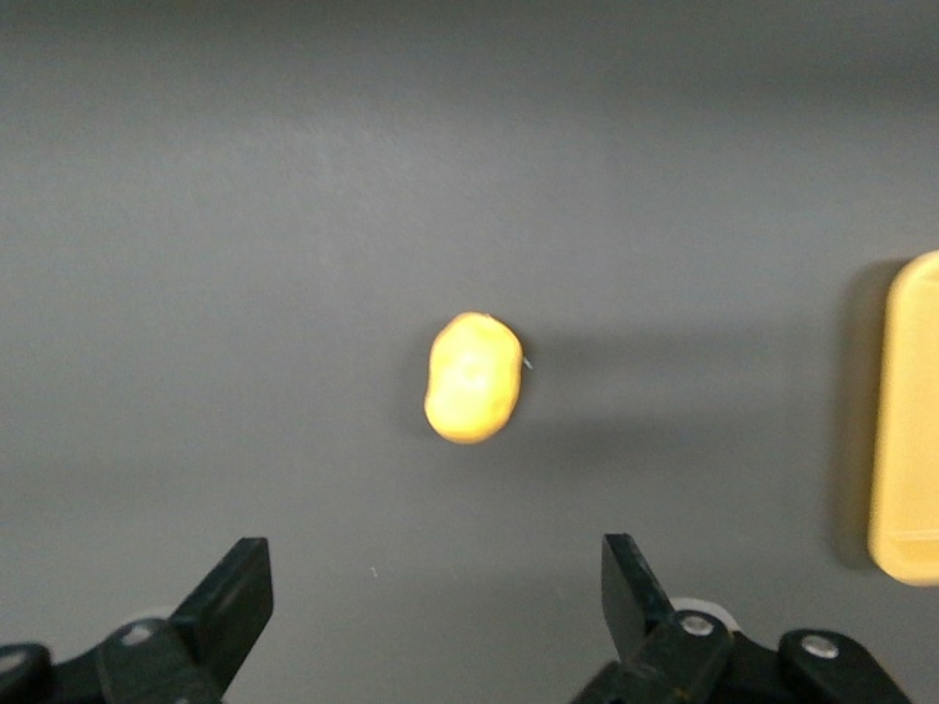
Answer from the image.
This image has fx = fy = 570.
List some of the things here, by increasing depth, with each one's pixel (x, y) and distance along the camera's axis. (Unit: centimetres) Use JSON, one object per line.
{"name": "yellow potato", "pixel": [476, 361], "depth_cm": 39.4}
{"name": "yellow plastic tray", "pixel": [904, 530], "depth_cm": 46.5}

